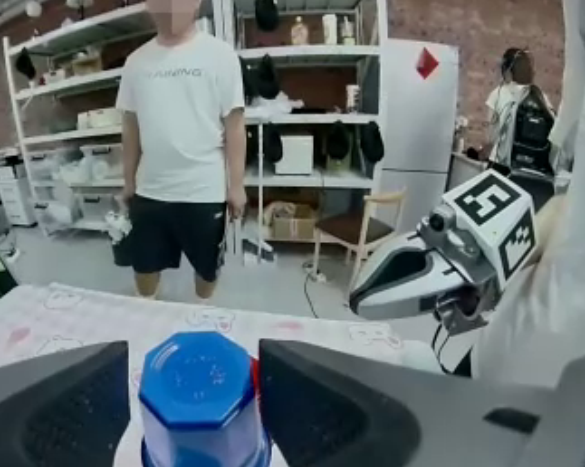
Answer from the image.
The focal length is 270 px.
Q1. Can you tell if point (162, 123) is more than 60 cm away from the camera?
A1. yes

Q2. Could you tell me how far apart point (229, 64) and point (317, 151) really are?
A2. It comes to 136.4 cm.

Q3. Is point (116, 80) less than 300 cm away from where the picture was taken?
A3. yes

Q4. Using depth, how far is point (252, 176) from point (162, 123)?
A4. Just about 105.5 cm.

